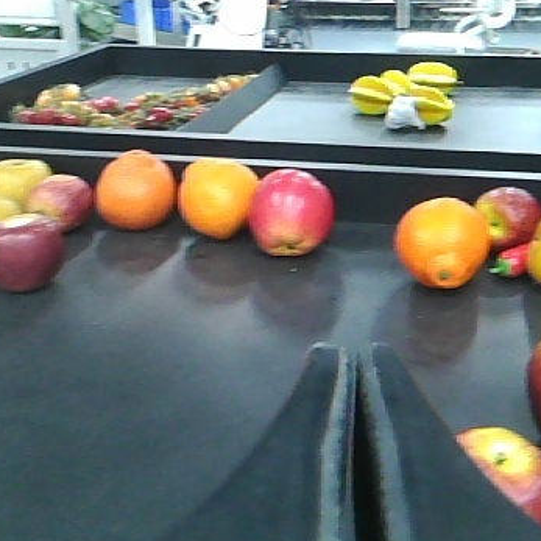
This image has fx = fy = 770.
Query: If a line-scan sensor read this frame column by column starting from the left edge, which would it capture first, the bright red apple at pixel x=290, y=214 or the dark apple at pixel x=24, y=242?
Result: The dark apple.
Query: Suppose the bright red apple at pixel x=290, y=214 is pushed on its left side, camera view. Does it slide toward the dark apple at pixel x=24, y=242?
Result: No.
